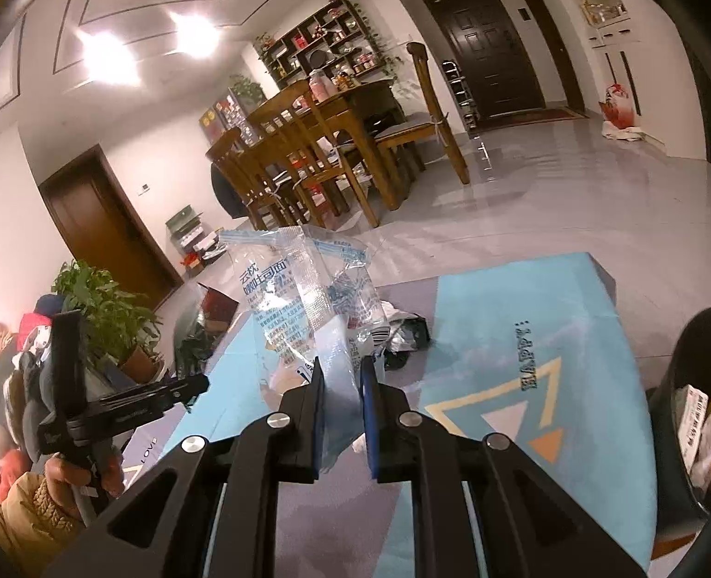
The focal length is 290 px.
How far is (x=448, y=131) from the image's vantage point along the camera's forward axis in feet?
4.82

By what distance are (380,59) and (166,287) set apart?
3363mm

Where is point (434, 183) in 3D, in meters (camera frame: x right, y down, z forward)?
(0.527, -0.702, 1.754)

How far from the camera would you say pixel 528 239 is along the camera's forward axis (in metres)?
0.89

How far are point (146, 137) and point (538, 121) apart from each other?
4.32m

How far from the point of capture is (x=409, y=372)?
12.07 inches

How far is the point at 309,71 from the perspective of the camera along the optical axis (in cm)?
250.3

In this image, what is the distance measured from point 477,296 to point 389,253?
90.9 cm

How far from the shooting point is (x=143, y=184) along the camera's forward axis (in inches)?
92.77

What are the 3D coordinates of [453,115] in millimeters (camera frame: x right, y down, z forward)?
(1019, -1791, 2434)

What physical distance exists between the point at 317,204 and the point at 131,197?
2.20 m

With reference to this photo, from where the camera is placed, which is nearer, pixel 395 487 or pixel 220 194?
pixel 395 487

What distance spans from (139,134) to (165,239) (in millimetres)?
1340

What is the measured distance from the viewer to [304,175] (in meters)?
1.55

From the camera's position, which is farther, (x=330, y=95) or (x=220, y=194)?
(x=220, y=194)

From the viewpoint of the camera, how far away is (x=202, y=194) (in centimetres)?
289.8

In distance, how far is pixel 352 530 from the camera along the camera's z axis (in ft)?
0.61

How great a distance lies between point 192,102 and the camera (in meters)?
2.57

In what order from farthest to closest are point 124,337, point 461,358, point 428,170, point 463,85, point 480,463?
point 463,85, point 428,170, point 124,337, point 461,358, point 480,463

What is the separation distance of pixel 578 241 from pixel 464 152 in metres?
1.69

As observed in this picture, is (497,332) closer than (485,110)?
Yes

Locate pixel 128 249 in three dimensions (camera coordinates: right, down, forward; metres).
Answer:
(-2.440, -0.441, 2.340)

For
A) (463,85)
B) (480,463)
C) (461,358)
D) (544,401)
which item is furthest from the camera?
(463,85)
